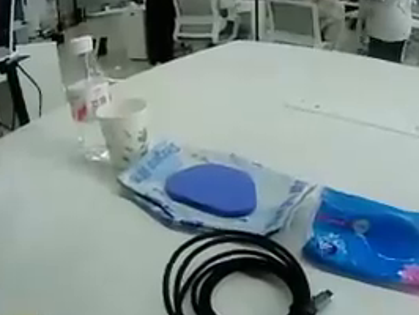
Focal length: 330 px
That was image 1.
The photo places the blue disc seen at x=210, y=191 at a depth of 37.3 centimetres.
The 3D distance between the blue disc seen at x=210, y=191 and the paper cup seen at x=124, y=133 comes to 13.8 centimetres.
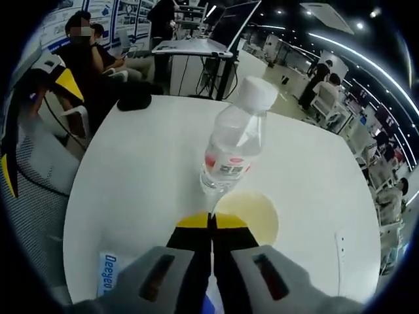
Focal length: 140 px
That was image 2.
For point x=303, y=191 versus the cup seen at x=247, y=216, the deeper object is point x=303, y=191.
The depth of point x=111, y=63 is 97.5 centimetres.
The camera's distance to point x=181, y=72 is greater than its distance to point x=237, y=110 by 136.9 centimetres.
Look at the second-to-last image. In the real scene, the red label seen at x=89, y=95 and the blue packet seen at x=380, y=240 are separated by 39.4 centimetres, point to point.
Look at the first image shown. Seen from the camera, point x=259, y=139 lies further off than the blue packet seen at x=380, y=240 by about 23.6 centimetres.
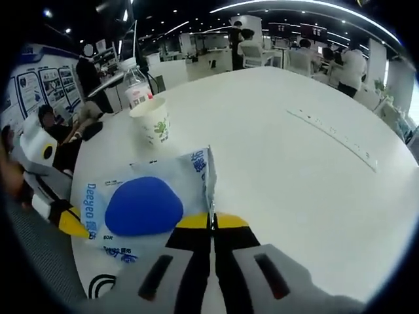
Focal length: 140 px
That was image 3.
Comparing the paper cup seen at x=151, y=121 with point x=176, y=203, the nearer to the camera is point x=176, y=203.
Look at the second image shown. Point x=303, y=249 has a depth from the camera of 17.3 centimetres.
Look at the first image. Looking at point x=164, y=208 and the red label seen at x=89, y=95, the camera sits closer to point x=164, y=208.
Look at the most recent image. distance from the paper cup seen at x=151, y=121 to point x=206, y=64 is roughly 505.8 centimetres
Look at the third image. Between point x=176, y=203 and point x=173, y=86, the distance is 202.9 centimetres.
